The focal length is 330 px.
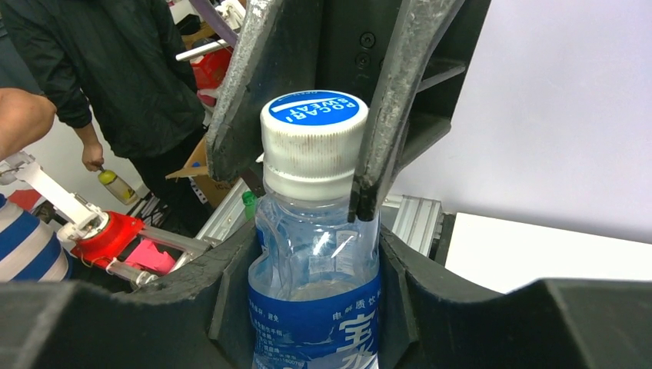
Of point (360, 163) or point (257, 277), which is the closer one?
point (360, 163)

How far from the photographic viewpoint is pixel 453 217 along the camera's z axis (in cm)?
75.5

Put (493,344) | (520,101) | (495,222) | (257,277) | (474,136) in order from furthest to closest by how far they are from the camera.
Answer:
(495,222), (474,136), (520,101), (257,277), (493,344)

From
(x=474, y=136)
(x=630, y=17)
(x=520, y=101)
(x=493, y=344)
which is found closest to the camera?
(x=493, y=344)

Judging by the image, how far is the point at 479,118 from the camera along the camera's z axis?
22.80 inches

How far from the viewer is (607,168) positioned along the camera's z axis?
0.546 metres

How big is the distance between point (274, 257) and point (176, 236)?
88.8 cm

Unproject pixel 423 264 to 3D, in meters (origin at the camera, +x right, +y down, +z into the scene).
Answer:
(0.028, 0.022, 0.092)

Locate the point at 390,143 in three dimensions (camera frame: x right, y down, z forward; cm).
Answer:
(1.5, -0.9, 7.5)

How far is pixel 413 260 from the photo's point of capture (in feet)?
0.315

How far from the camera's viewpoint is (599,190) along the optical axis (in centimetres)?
58.2

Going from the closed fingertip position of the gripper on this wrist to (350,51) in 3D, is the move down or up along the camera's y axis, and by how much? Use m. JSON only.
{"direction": "up", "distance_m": 0.071}

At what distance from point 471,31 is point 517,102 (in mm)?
494

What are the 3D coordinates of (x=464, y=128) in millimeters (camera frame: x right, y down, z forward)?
(258, -101, 607)

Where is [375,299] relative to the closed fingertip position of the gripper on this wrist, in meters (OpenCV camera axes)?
(0.019, 0.016, -0.049)

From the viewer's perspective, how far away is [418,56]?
0.078m

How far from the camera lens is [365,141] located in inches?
3.01

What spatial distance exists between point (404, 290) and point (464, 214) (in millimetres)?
725

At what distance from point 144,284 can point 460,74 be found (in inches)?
34.85

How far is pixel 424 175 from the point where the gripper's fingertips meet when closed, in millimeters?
633

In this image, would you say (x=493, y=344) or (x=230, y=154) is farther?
(x=230, y=154)

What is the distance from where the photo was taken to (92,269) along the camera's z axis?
89.3 cm

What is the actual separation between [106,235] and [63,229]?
0.107m

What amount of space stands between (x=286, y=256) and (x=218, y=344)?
0.091 ft

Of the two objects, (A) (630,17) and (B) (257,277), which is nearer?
(B) (257,277)

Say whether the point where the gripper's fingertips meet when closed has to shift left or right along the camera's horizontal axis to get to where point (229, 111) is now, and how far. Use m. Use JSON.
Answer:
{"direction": "left", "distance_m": 0.021}

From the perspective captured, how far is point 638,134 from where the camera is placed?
1.606 feet
